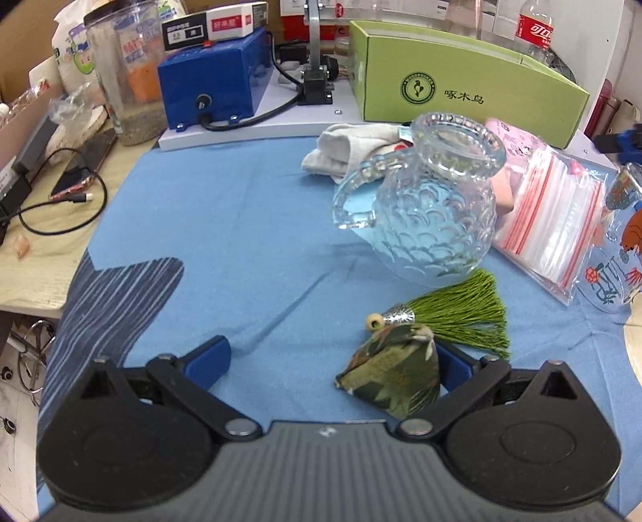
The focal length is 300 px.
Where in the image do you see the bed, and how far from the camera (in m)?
bed not visible
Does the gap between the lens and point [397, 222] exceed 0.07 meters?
yes
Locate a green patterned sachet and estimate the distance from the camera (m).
[395, 376], 0.113 meters
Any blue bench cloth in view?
yes
